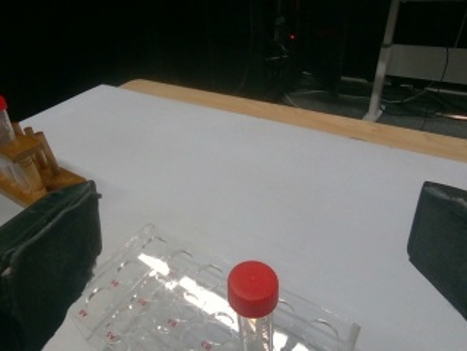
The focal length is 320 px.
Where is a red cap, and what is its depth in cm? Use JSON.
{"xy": [253, 278], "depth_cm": 12.9}
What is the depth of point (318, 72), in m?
1.897
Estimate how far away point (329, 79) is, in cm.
174.9
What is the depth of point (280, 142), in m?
0.451
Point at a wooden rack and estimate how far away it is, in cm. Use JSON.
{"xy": [26, 152], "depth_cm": 32.3}
